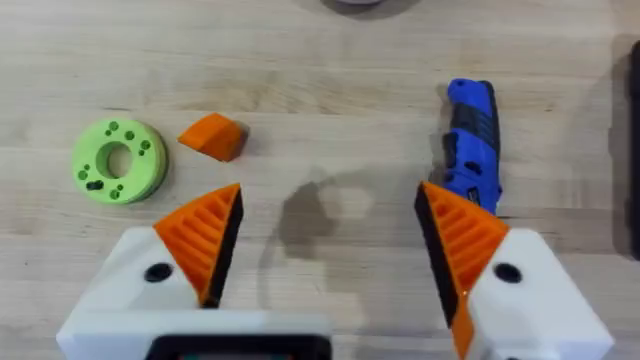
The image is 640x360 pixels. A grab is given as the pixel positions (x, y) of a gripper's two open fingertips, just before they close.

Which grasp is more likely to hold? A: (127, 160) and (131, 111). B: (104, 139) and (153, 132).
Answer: A

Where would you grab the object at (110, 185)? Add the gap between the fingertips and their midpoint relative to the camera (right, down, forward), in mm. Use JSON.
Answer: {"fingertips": [[124, 159], [136, 112]], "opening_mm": 51, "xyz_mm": [-203, -41, 382]}

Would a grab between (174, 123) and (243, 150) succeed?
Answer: Yes

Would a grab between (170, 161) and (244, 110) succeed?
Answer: Yes

